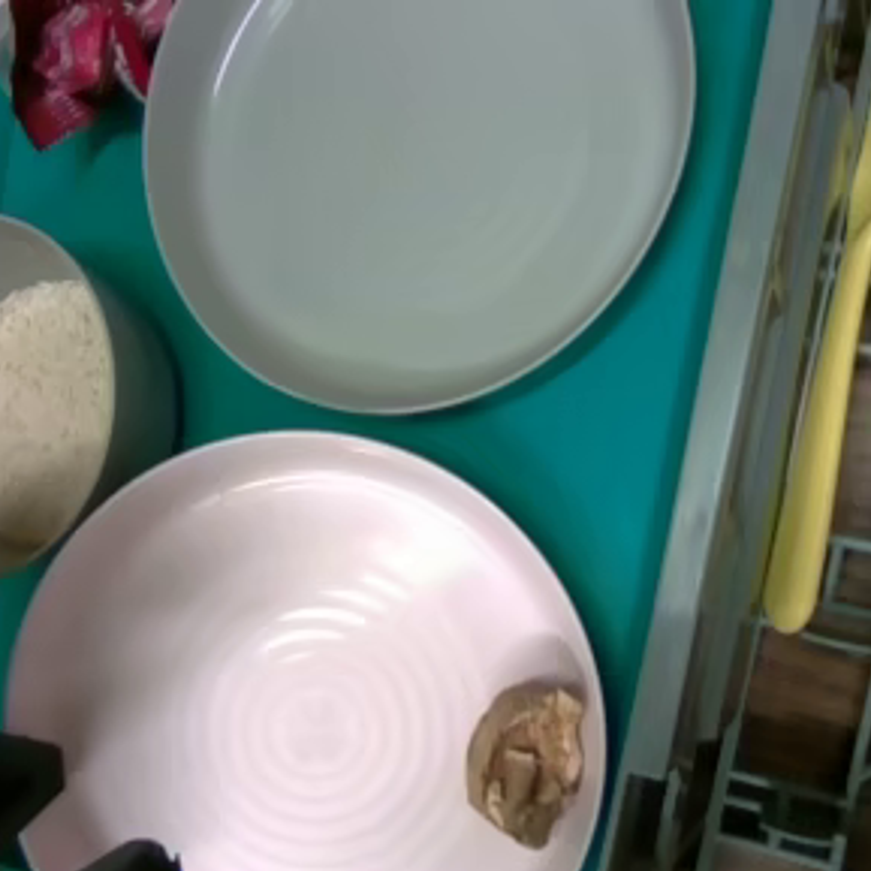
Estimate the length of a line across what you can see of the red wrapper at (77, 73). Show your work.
Physical size ≈ 4.4 cm
Opposite edges: (13, 73), (149, 73)
Apparent size = 149 − 13 = 136 px
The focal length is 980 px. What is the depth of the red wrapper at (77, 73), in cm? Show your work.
Depth = focal length × physical size ÷ apparent size = 980 × 4.4 ÷ 136 = 31.7 cm
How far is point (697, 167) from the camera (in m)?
0.293
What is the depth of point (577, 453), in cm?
30.6
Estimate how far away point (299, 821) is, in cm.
32.7
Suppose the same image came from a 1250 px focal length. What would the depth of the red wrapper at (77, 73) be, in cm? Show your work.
Depth = focal length × physical size ÷ apparent size = 1250 × 4.4 ÷ 136 = 40.4 cm
